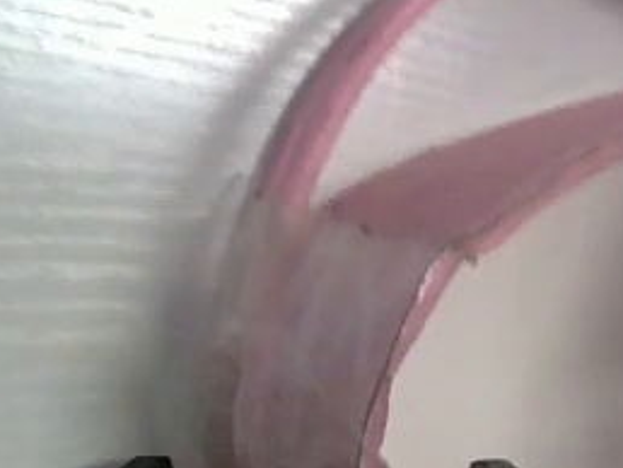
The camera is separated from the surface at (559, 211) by 7.3 inches.
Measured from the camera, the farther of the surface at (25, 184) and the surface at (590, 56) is the surface at (590, 56).
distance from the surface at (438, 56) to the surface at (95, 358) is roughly 3.2 inches
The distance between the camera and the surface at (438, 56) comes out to 6.8 inches.
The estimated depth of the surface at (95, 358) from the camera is 5.8 inches.
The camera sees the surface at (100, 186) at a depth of 5.8 inches.
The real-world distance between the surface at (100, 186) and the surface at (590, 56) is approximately 4.0 inches.
